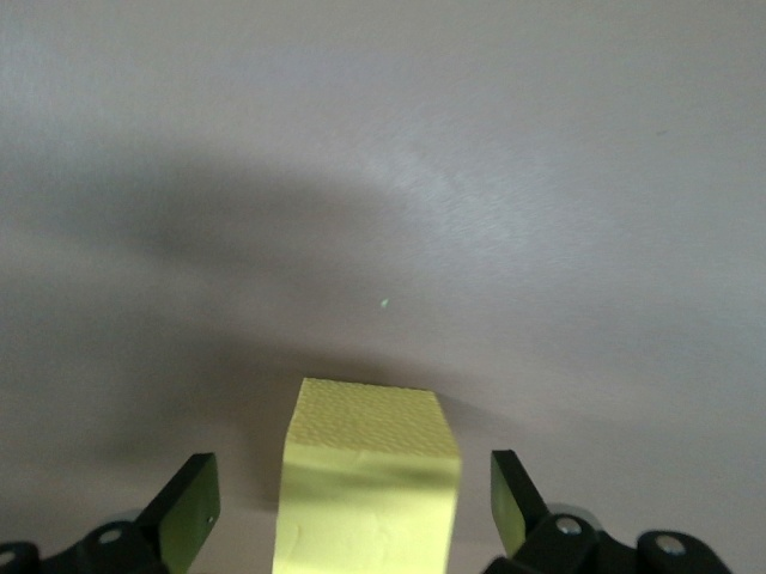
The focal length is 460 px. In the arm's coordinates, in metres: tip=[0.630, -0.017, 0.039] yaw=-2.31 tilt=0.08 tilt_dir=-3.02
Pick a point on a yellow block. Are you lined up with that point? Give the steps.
Yellow block: pixel (369, 478)
Spot straight below the gripper: (355, 457)
Error right in the picture ≈ 0.004 m
Error up in the picture ≈ 0.003 m
Picture right, in the arm's axes = (cos(yaw), sin(yaw)) = (cos(-2.31), sin(-2.31)) = (-0.674, -0.739)
Picture up, in the arm's axes = (-sin(yaw), cos(yaw)) = (0.739, -0.674)
Move = error right * picture right + error up * picture up = 0.004 * (-0.674, -0.739) + 0.003 * (0.739, -0.674) = (0.000, -0.005) m
Target = tip + move = (0.630, -0.017) + (0.000, -0.005) = (0.630, -0.022) m
Distance to move = sqrt(0.000^2 + (-0.005)^2) = 0.005 m
Lined up (within 0.02 m)? 0.005 < 0.02, so yes
